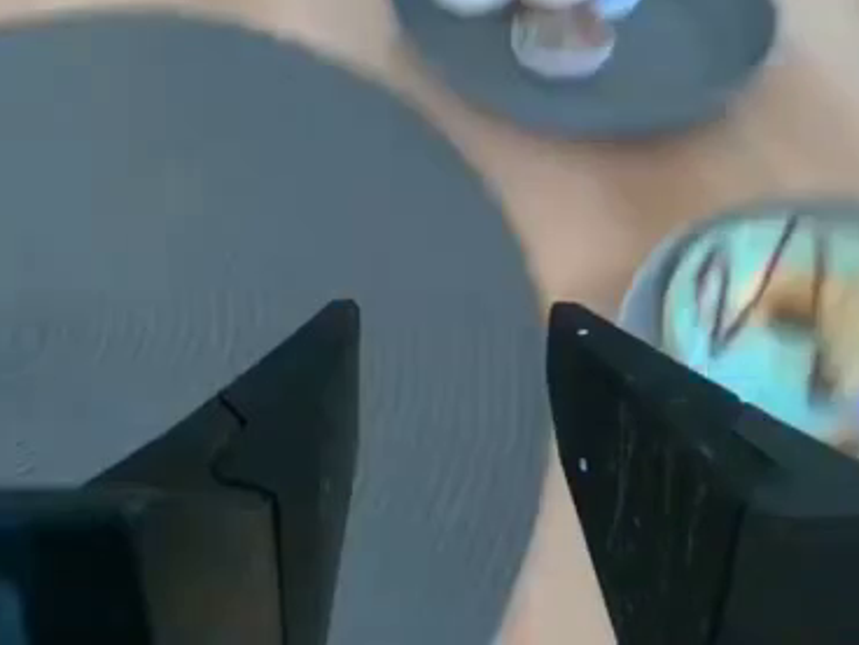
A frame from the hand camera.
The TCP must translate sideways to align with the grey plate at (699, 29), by 15 cm right.
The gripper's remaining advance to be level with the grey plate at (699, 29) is 31 cm.
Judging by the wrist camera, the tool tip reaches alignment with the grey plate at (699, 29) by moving up.
